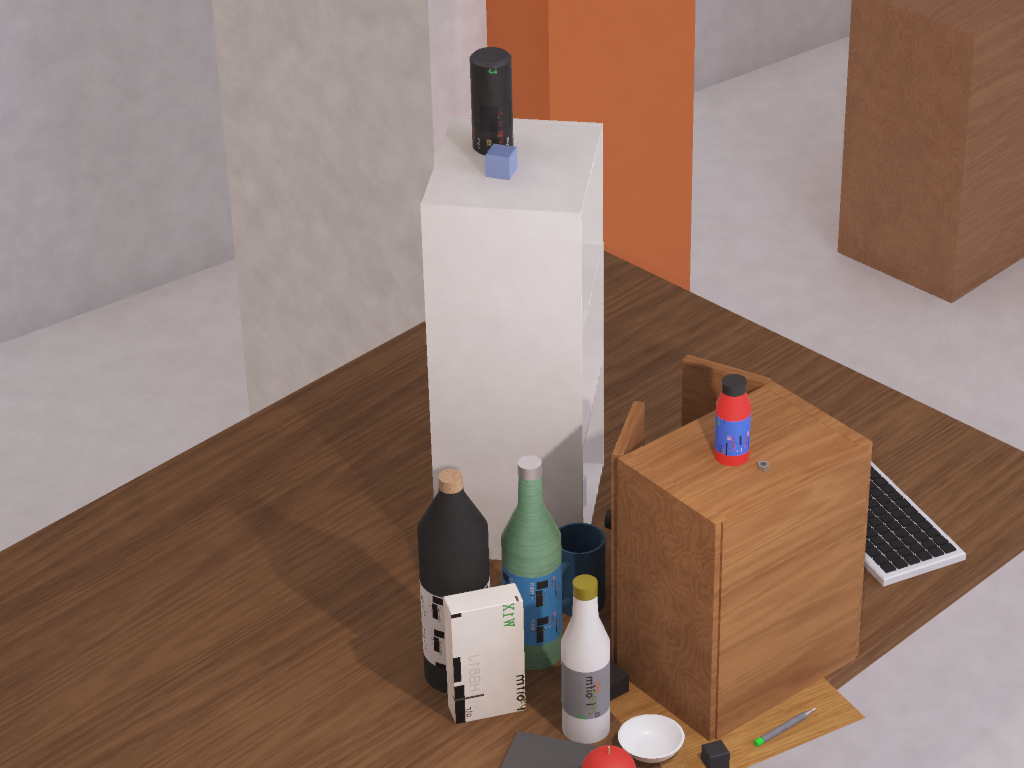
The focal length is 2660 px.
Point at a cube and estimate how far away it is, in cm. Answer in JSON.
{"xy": [501, 161], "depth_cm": 335.9}
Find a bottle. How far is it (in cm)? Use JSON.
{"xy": [535, 567], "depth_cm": 333.4}
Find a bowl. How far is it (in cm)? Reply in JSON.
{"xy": [651, 737], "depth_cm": 330.7}
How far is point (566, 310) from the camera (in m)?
3.381
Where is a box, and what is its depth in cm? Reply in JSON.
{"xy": [485, 653], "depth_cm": 329.2}
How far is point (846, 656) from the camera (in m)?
3.414
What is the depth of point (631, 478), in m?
3.224
